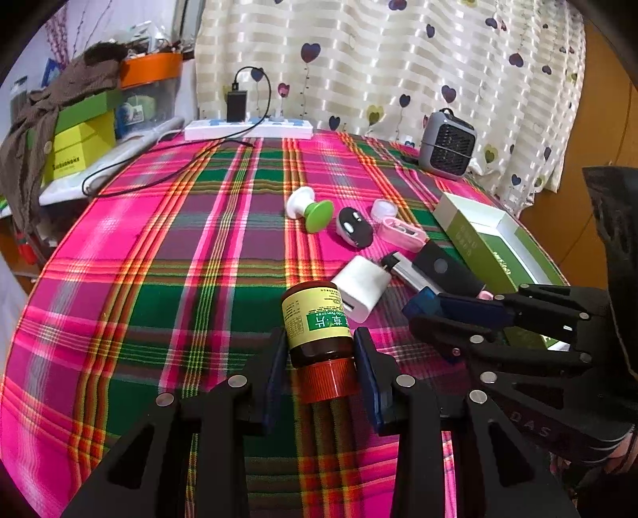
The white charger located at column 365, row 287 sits 160 mm from the camera.
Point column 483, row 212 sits 297 mm from the camera.
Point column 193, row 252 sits 182 mm from the camera.
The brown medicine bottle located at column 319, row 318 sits 108 mm from the camera.
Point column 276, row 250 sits 199 mm from the camera.
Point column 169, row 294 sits 152 mm from the camera.
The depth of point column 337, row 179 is 313 mm.
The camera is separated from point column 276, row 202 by 249 mm.
